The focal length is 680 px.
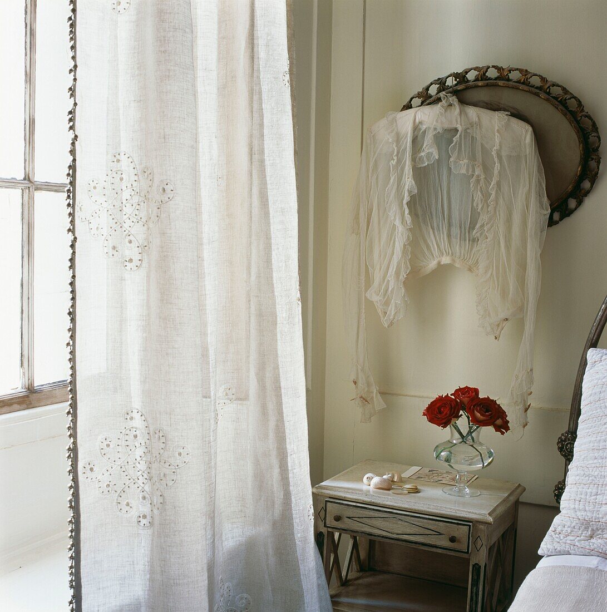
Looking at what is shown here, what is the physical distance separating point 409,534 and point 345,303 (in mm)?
806

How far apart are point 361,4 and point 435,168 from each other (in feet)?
2.44

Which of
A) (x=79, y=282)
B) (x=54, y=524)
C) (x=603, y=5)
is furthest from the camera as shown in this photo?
(x=603, y=5)

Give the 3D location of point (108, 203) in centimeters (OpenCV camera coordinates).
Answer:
(-38, -20, 133)

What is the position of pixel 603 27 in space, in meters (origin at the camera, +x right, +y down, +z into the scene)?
(0.95, -0.89, 2.16)

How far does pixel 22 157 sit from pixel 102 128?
13.7 inches

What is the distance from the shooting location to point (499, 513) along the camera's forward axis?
193 centimetres

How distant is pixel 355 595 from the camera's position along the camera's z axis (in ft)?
7.04

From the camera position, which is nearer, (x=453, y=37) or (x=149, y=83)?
(x=149, y=83)

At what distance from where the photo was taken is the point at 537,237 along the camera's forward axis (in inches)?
83.6

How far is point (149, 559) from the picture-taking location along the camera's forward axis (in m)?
1.39

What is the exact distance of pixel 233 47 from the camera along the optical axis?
66.7 inches

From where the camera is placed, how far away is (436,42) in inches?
94.2

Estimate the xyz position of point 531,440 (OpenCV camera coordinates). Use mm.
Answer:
(765, 452, 2270)

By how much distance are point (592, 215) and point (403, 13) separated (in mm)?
987

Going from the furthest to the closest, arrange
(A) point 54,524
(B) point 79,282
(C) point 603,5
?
(C) point 603,5 → (A) point 54,524 → (B) point 79,282

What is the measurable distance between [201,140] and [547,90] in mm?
1218

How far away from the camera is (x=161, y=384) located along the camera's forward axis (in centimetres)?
140

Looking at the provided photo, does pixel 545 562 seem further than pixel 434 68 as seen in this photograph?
No

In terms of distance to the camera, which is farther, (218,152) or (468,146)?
(468,146)

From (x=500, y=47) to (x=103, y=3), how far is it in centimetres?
146

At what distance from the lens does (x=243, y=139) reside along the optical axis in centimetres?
172

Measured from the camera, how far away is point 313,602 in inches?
70.7
